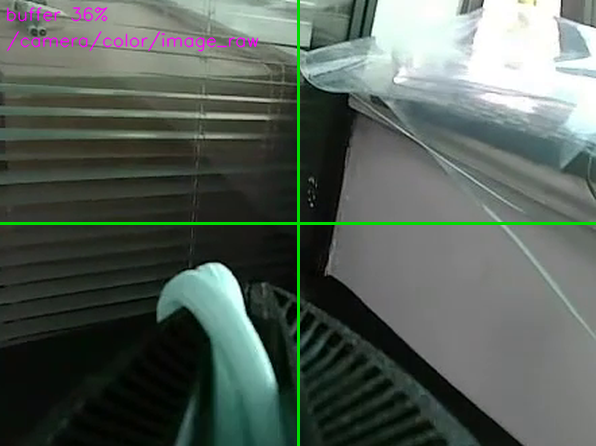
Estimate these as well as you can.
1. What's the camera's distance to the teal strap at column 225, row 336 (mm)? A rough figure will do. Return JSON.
{"answer_mm": 111}
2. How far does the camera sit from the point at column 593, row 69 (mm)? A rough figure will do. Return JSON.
{"answer_mm": 614}
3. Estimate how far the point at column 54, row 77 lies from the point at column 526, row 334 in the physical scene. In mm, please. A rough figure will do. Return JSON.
{"answer_mm": 496}
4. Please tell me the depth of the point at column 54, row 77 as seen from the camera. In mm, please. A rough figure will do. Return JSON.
{"answer_mm": 541}
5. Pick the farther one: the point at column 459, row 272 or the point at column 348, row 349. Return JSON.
{"answer": "point at column 459, row 272"}
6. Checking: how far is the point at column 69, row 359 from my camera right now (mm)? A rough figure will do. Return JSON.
{"answer_mm": 664}
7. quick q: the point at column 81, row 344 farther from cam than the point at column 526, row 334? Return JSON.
{"answer": true}
